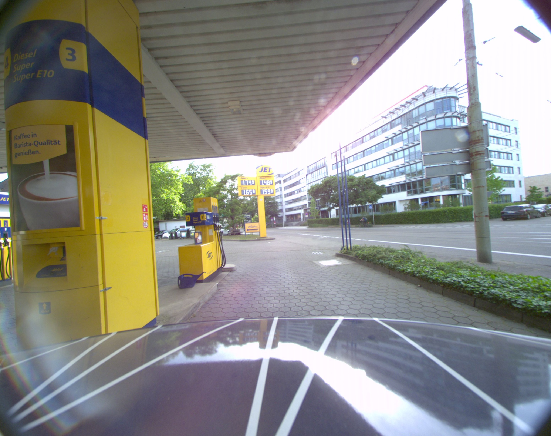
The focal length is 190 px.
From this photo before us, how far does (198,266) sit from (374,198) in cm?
2935

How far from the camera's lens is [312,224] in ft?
142

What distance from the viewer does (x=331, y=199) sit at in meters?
34.2

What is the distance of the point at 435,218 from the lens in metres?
24.7

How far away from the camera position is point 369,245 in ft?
41.2

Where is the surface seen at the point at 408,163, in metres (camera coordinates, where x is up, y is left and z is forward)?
(10.15, -23.72, 34.84)

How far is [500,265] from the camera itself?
20.6ft

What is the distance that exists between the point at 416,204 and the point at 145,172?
38.0m

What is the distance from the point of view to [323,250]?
11.3 m

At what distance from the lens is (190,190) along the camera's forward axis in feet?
186

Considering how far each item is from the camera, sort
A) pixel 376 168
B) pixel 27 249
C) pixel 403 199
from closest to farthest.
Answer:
pixel 27 249
pixel 403 199
pixel 376 168

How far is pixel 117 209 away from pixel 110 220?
0.55 ft

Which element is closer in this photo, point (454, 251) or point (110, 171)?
point (110, 171)

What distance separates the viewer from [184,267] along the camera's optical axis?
181 inches

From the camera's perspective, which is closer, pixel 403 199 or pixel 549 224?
pixel 549 224

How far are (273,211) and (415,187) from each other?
3849cm

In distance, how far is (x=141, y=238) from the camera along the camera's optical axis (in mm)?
2585

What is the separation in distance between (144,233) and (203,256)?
2.27m

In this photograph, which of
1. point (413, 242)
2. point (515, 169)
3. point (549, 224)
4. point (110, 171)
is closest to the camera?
point (110, 171)

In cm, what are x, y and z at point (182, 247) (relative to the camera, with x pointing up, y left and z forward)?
(-243, 841, 1732)

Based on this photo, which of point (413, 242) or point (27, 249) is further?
point (413, 242)

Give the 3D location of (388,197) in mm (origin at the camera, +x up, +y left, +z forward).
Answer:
(4469, -22456, 38835)

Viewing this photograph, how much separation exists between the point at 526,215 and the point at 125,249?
3316 centimetres
